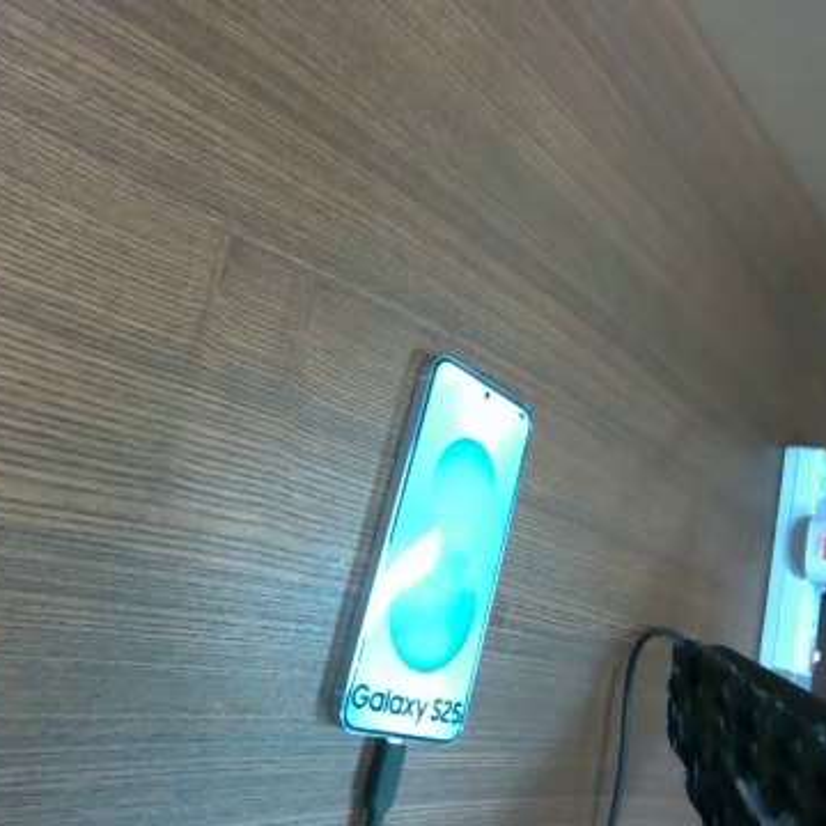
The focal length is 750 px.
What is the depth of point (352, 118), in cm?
27.4
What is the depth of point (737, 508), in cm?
52.4
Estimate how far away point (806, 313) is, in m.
0.624
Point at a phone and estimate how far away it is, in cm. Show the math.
Position in the image: (464, 446)
Edge pixels: (396, 735), (478, 375)
Size in the image = sqrt((478 - 396)^2 + (735 - 375)^2) = 369 px
Real size ≈ 14.6 cm
Depth = focal length * real size / size in the image = 750 * 14.6 / 369 = 29.7 cm
